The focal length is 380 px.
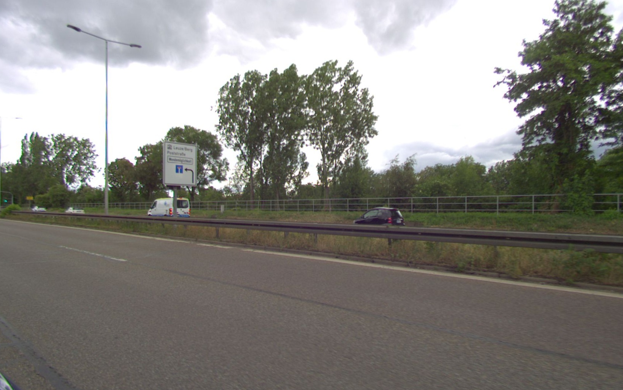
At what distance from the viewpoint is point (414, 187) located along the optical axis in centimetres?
3839

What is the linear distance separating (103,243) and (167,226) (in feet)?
11.6

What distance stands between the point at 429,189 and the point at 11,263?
1089 inches

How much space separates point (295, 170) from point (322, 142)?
48.2 feet

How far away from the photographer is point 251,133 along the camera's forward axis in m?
44.2

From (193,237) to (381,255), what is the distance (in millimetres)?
8993

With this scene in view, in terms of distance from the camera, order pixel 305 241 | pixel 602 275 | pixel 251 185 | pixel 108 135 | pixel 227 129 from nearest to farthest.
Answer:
pixel 602 275 → pixel 305 241 → pixel 108 135 → pixel 227 129 → pixel 251 185

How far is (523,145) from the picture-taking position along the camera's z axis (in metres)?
26.7

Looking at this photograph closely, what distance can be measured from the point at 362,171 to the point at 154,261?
3592 cm

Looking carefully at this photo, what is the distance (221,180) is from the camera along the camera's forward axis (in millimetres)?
59199

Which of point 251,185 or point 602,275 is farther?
point 251,185

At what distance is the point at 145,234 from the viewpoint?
59.0ft

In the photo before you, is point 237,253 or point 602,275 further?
point 237,253

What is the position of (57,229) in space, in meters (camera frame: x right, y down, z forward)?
(-15.90, 2.11, 23.80)

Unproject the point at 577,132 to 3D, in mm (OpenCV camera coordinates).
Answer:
(16739, -3807, 23875)

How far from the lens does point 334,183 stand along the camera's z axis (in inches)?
1574

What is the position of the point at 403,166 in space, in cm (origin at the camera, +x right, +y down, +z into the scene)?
(867, -263, 3592)

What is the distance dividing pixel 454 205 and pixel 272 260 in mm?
26210

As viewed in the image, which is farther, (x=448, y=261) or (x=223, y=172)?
(x=223, y=172)

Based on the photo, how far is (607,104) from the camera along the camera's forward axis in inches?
1024

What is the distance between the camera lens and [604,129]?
26.8 m

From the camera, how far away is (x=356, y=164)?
142ft

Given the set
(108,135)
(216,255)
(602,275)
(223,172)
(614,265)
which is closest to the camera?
(614,265)
